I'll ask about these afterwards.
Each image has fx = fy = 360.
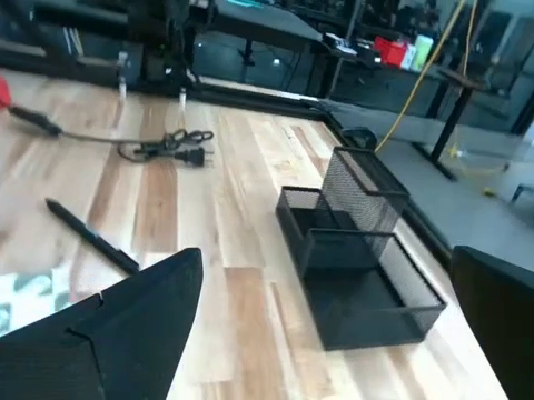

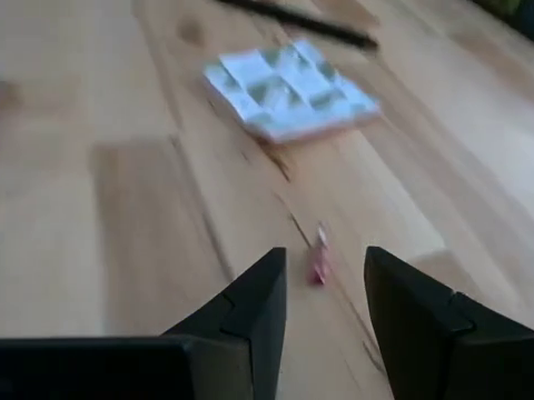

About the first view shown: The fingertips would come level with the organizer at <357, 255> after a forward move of 25.7 centimetres.
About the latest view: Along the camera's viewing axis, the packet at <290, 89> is 20.5 centimetres out.
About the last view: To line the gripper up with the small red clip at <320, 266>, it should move 0.2 centimetres left and 1.6 centimetres down.
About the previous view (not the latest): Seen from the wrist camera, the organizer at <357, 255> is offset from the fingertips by 5.5 centimetres right.
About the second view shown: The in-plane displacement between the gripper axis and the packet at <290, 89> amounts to 1.5 centimetres left and 4.3 centimetres up.
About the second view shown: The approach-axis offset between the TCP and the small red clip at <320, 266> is 2.5 centimetres.
